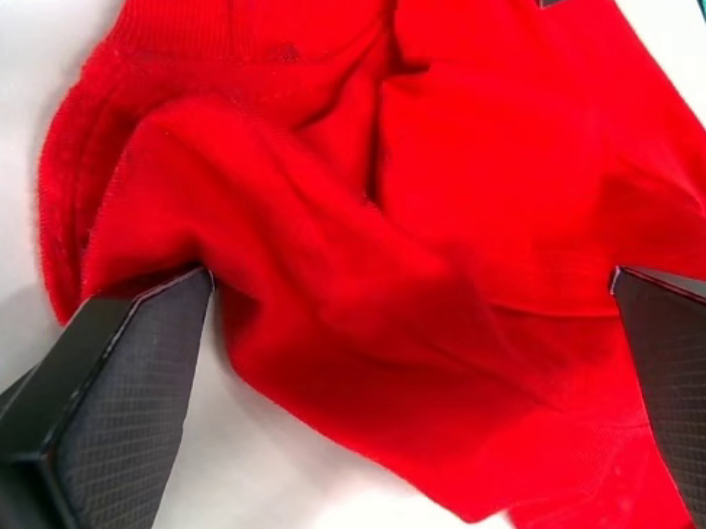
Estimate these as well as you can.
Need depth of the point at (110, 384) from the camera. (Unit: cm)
6.5
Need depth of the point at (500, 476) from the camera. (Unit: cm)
10.9
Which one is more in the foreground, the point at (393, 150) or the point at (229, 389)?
point at (229, 389)
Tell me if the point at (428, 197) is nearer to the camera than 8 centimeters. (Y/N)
N.
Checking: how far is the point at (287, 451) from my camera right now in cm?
10.7
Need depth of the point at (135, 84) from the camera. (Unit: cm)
9.0
